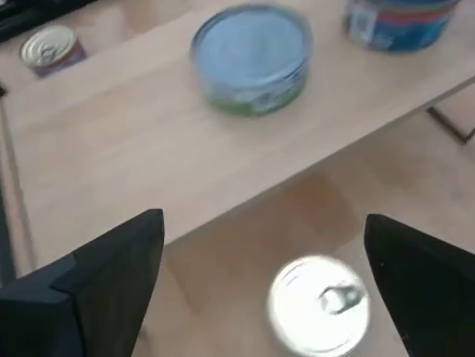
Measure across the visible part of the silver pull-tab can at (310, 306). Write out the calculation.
True size ≈ 8.4 cm
Edges: (267, 306), (369, 306)
Size in pixels = 369 − 267 = 102 px
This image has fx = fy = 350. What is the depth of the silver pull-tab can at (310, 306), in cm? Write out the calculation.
Depth = focal length × true size / size in pixels = 350 × 8.4 / 102 = 28.8 cm
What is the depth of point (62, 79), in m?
0.300
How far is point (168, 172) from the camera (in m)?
0.241
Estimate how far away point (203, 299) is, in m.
0.341
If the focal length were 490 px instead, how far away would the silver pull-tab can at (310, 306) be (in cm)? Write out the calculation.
Depth = focal length × true size / size in pixels = 490 × 8.4 / 102 = 40.4 cm
